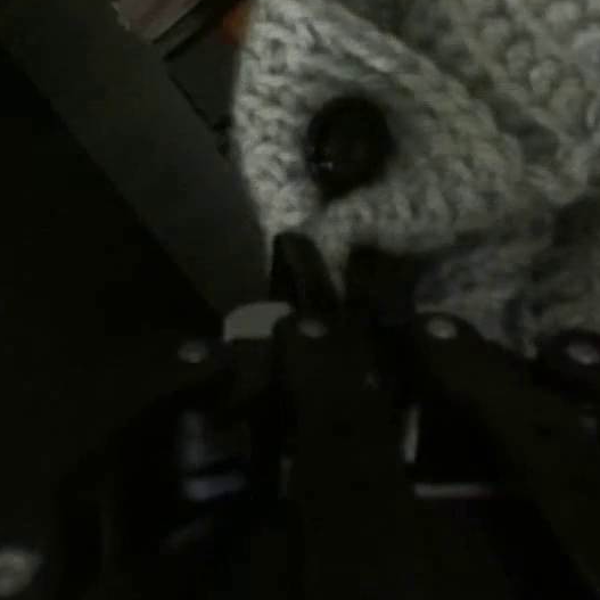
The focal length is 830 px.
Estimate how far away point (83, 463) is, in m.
0.095
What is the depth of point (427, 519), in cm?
8.1
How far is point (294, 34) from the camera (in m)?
0.150
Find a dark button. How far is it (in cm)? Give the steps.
Pixel: (346, 140)
Opposite edges: (328, 104), (366, 184)
Apparent span = sqrt((366 - 328)^2 + (184 - 104)^2) = 89 px
Physical span ≈ 1.6 cm
Depth = focal length * physical span / apparent span = 830 * 1.6 / 89 = 14.9 cm
